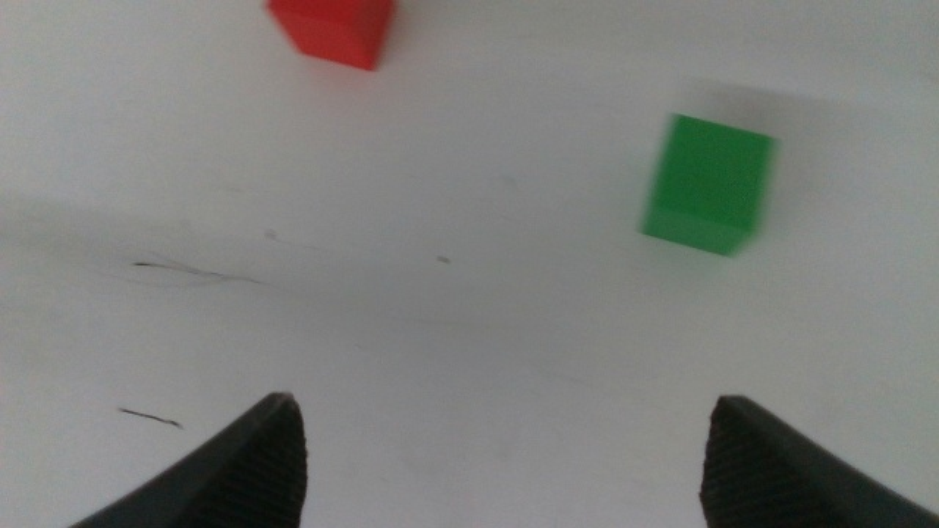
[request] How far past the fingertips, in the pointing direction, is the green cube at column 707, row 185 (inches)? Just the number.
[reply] 8.0
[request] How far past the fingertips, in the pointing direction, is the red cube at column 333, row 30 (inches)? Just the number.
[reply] 11.3
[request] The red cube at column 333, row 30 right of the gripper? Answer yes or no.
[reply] No
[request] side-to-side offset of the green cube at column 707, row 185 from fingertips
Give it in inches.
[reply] right 4.1
